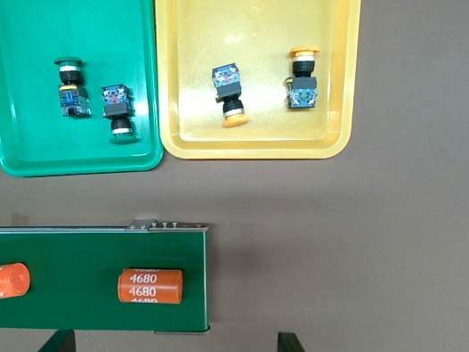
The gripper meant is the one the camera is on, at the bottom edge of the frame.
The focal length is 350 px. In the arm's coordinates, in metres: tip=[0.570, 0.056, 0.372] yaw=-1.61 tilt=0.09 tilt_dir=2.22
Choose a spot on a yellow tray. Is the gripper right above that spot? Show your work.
Yellow tray: at (203, 35)
Going straight down, the gripper lands at: (210, 211)
Offset right in the picture: about -0.008 m
Offset up in the picture: about 0.254 m
Picture right, in the arm's axes = (cos(yaw), sin(yaw)) = (cos(-1.61), sin(-1.61)) = (-0.039, -0.999)
Picture up, in the arm's axes = (-sin(yaw), cos(yaw)) = (0.999, -0.039)
Move = offset right * picture right + offset up * picture up = -0.008 * (-0.039, -0.999) + 0.254 * (0.999, -0.039) = (0.254, -0.002) m
Target = tip + move = (0.570, 0.056) + (0.254, -0.002) = (0.824, 0.054) m
Distance to move = sqrt(0.254^2 + (-0.002)^2) = 0.254 m
Lined up (within 0.02 m)? 0.254 >= 0.02, so no
